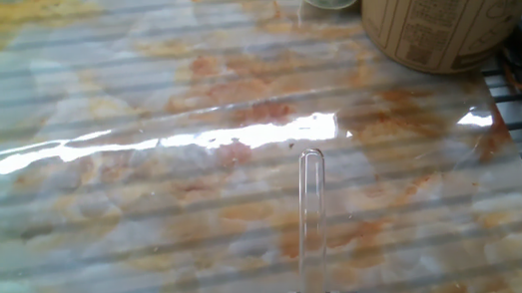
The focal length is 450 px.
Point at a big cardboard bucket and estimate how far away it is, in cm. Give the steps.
Pixel: (439, 35)
Edge pixels: (369, 36), (507, 36)
Span in pixels = 507 - 369 = 138 px
Actual span: about 16.3 cm
Depth = focal length * actual span / span in pixels = 450 * 16.3 / 138 = 53.2 cm
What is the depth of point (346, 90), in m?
0.553
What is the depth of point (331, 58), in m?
0.572
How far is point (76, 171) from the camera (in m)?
0.488
